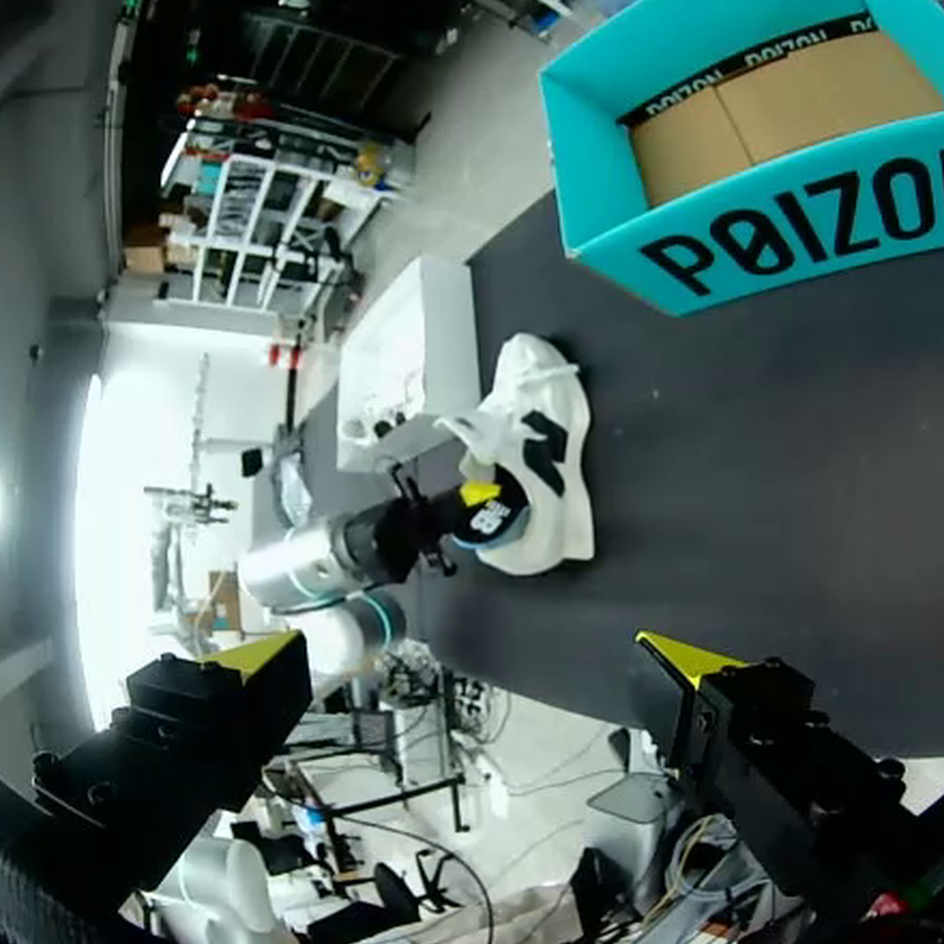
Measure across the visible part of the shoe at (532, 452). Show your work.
Actual size ~ 13.2 cm
Edges: (462, 461), (581, 447)
Size in pixels = sqrt((581 - 462)**2 + (461 - 447)**2) = 120 px
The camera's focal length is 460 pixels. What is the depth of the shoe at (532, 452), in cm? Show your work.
Depth = focal length * actual size / size in pixels = 460 * 13.2 / 120 = 50.6 cm
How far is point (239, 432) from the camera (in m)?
4.354
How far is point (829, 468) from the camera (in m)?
0.282
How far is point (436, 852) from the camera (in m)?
2.088
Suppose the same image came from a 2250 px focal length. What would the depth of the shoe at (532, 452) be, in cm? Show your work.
Depth = focal length * actual size / size in pixels = 2250 * 13.2 / 120 = 247.5 cm
